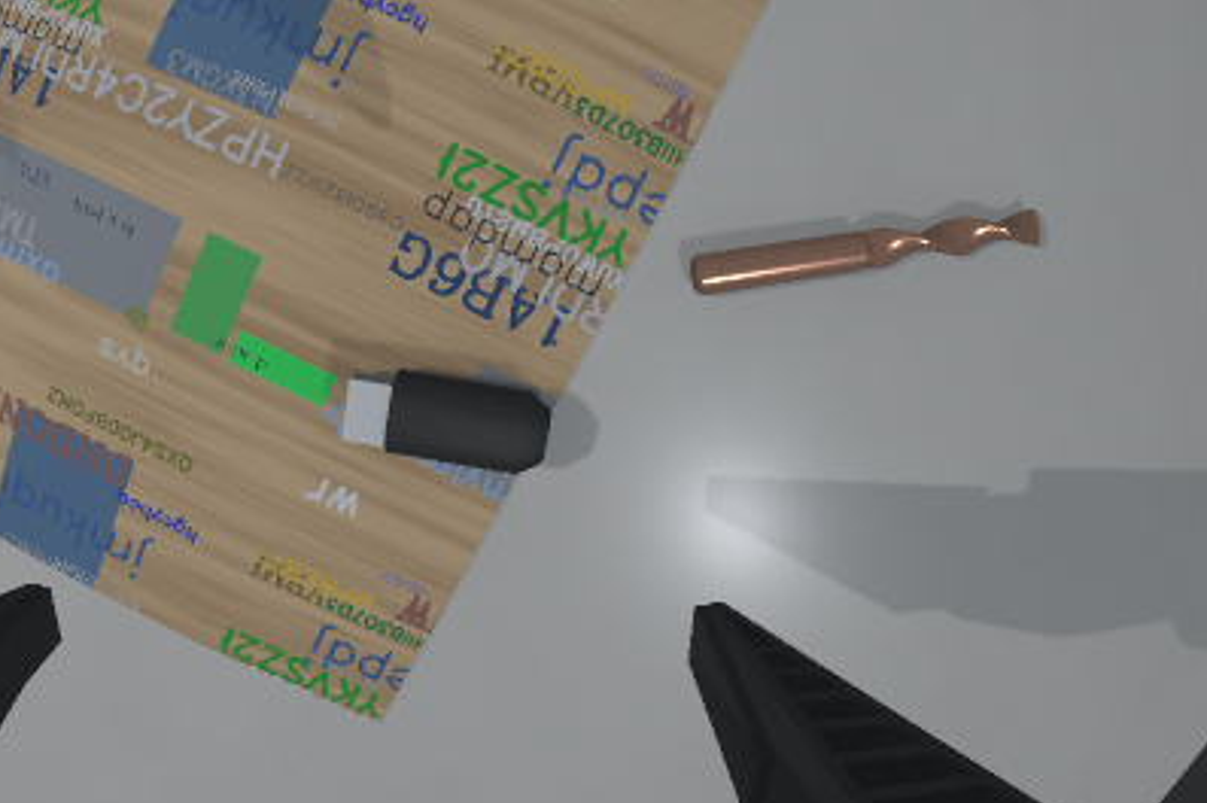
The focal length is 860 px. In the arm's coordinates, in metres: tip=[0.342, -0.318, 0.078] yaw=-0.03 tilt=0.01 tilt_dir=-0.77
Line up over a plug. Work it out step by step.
Plug: at (448, 421)
Spot straight below the gripper: (419, 405)
Gap right in the picture: about 0.007 m
Gap up in the picture: about -0.004 m
Picture right, in the arm's axes = (cos(yaw), sin(yaw)) = (cos(-0.03), sin(-0.03)) = (1.000, -0.030)
Picture up, in the arm's axes = (-sin(yaw), cos(yaw)) = (0.030, 1.000)
Move = gap right * picture right + gap up * picture up = 0.007 * (1.000, -0.030) + (-0.004) * (0.030, 1.000) = (0.007, -0.004) m
New position = tip + move = (0.342, -0.318) + (0.007, -0.004) = (0.349, -0.322) m
Length of the move = sqrt(0.007^2 + (-0.004)^2) = 0.008 m
Lined up already (within 0.02 m)? 0.008 < 0.02, so yes
